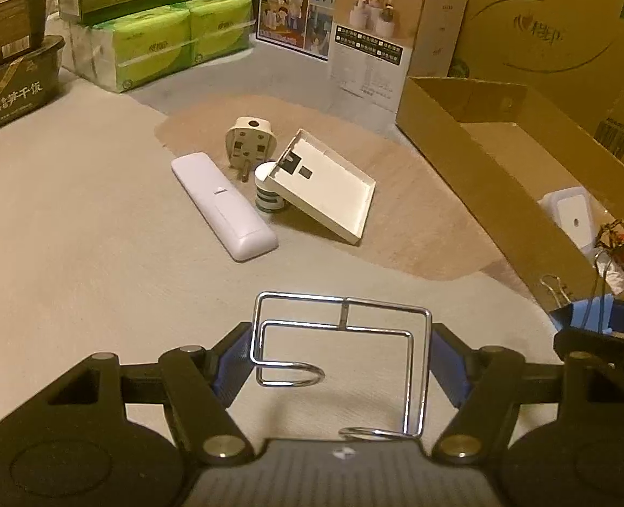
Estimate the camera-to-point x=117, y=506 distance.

5 centimetres

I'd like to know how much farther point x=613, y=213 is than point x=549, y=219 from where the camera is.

12 centimetres

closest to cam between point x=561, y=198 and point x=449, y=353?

Point x=449, y=353

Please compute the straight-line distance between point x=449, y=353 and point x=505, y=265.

24 centimetres

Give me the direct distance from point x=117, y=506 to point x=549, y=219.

31 centimetres

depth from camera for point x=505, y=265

32 centimetres

